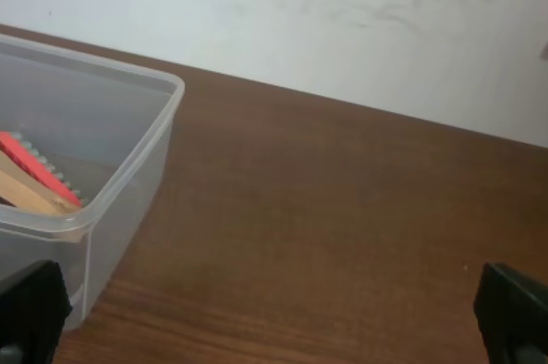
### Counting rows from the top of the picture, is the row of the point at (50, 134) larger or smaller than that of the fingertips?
Smaller

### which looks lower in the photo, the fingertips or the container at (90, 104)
The fingertips

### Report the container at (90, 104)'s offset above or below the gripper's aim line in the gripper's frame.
Down by 6.4 centimetres

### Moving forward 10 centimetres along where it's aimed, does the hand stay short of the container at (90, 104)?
Yep

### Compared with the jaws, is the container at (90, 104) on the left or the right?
Left

